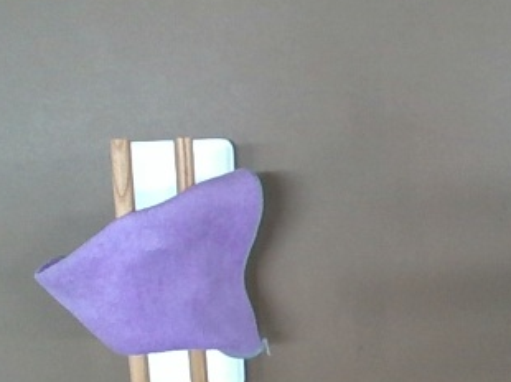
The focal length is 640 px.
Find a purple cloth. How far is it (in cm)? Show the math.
Pixel: (155, 285)
Endpoints: (52, 261), (244, 263)
Apparent span = √((244 − 52)² + (263 − 261)²) = 192 px
Physical span ≈ 14.9 cm
Depth = focal length × physical span ÷ apparent span = 640 × 14.9 ÷ 192 = 49.7 cm
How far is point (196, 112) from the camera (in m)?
0.593
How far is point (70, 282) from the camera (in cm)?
47.0
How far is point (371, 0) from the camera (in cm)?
58.6
